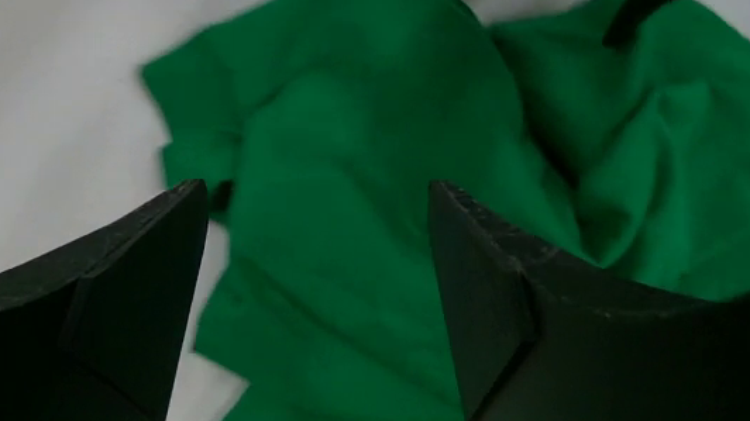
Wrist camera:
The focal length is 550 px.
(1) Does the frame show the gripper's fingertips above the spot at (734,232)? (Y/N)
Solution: Y
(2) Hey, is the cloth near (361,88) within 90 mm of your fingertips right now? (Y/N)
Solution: N
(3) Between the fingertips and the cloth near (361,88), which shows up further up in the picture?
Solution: the cloth near (361,88)
